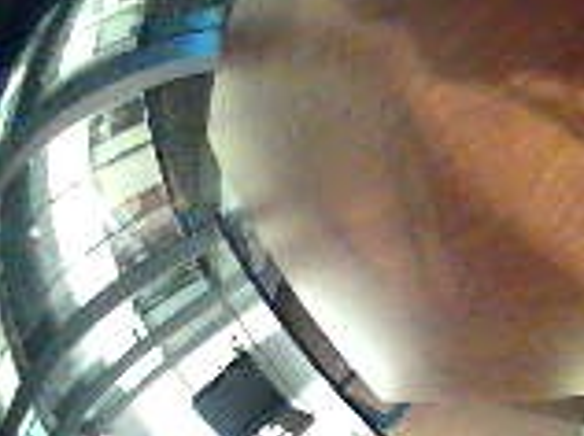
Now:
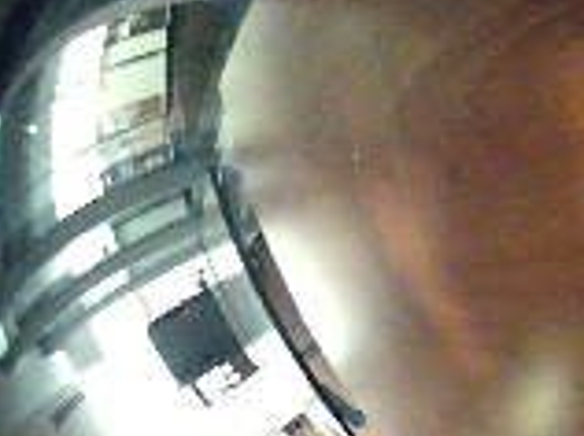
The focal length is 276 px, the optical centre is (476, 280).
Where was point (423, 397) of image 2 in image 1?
[393, 325]
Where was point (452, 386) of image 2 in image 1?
[403, 293]
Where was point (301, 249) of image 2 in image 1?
[284, 232]
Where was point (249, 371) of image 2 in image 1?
[302, 430]
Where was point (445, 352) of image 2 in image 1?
[385, 258]
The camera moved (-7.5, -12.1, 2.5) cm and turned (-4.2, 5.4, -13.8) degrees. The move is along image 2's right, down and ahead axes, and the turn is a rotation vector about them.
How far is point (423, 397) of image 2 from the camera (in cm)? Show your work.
Match in image 1: (393, 325)
Lens distortion: too large to triangulate
Depth: about 27.5 cm
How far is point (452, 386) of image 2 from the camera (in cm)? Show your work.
Match in image 1: (403, 293)
Lens distortion: small
With the camera's turn undone = (403, 293) rotated by (4.2, -5.4, 13.8) degrees = (376, 251)
Disparity in y = 251 - 386 = -135 px
Pixels from centre = 251 - 280 = -29 px
Depth = (focal length * move down - pixels from centre * move ahead) / disparity = (276 * (-12.1) - (-29) * 2.5) / (-135) = (-3339.6 - (-72.5)) / (-135) = -3267.1 / (-135) = 24.2 cm
